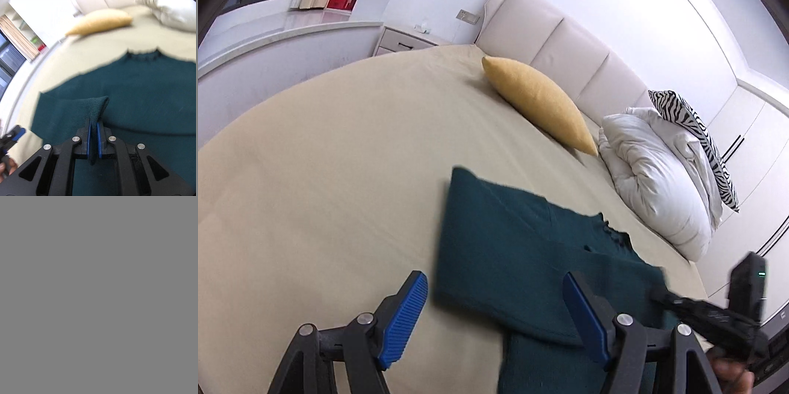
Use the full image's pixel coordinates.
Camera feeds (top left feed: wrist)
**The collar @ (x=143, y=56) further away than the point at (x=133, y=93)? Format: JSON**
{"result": true}

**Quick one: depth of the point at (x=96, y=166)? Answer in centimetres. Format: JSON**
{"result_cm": 10.6}

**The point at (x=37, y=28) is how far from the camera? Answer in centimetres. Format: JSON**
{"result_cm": 115.7}

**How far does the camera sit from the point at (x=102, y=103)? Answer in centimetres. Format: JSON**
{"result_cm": 12.8}

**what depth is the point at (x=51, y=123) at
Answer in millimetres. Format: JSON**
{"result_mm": 174}

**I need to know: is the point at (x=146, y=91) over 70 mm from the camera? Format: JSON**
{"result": true}

